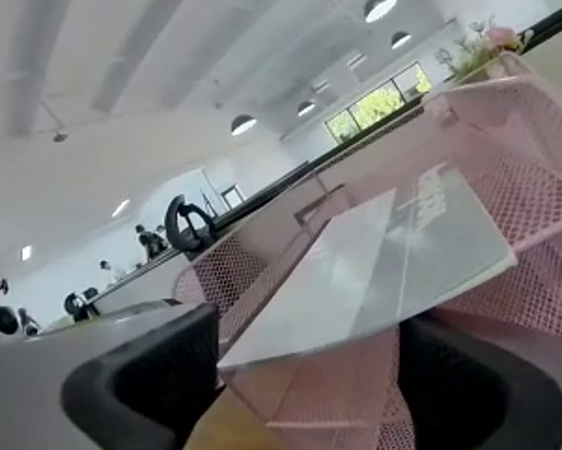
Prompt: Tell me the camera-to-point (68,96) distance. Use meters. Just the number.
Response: 3.21

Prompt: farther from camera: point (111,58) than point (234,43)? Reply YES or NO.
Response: NO.

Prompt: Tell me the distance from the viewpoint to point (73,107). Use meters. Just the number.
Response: 3.52

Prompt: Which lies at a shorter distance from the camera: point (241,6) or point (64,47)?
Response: point (64,47)

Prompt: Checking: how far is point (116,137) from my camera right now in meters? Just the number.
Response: 4.55

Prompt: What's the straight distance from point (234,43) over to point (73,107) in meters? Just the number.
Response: 2.73

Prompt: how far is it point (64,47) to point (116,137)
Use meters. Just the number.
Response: 2.24

